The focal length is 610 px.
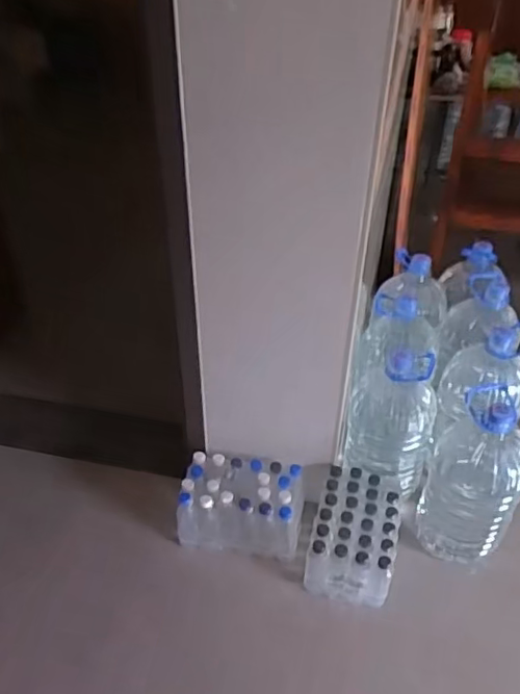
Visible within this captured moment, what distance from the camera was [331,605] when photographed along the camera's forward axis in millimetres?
1456

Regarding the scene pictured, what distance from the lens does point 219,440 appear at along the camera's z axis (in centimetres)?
169.3

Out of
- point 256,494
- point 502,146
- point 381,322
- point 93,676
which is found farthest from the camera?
point 502,146

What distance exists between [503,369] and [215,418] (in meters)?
0.757

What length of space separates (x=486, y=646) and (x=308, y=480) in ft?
2.165

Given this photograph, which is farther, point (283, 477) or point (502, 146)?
point (502, 146)

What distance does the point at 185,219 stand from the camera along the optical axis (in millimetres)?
1421

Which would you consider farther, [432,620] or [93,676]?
[432,620]

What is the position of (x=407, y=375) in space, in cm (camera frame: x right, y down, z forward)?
(36.5, 8.3, 157.5)

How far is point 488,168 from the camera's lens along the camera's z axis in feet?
7.934

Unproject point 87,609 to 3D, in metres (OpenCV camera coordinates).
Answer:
(-0.417, 0.627, 1.362)

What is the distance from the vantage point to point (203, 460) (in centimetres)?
168.7

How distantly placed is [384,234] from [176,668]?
1.541 meters

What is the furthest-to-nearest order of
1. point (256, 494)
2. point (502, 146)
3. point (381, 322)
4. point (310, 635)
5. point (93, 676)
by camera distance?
point (502, 146) → point (381, 322) → point (256, 494) → point (310, 635) → point (93, 676)

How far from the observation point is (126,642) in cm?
132.2

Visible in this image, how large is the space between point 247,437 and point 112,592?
0.547 meters

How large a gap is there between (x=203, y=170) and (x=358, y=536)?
0.880 m

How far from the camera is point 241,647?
1.360m

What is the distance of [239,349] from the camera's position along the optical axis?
1.576m

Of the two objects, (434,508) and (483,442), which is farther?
(434,508)

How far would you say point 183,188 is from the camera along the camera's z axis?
139.0 centimetres

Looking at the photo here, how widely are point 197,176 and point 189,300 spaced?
276 mm

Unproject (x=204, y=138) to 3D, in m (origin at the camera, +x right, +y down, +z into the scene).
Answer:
(-0.111, -0.380, 1.331)
